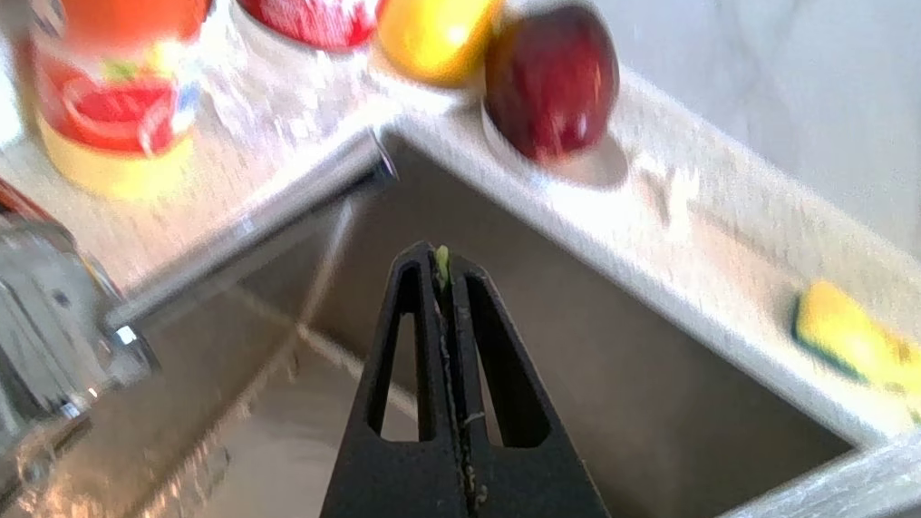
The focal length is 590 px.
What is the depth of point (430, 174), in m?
0.38
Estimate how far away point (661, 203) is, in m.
0.41
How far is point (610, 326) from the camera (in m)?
0.39
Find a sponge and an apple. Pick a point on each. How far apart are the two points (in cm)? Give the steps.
Sponge: at (862, 346), depth ≈ 36.0 cm
Apple: at (550, 78), depth ≈ 33.9 cm
Gap in the image plane ≈ 25.7 cm
Depth gap = 36.0 - 33.9 = 2.1 cm
Distance = √(gap in the image plane² + depth gap²) = √(25.7² + 2.1²) = 25.8 cm
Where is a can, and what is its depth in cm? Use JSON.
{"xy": [111, 83], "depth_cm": 20.3}
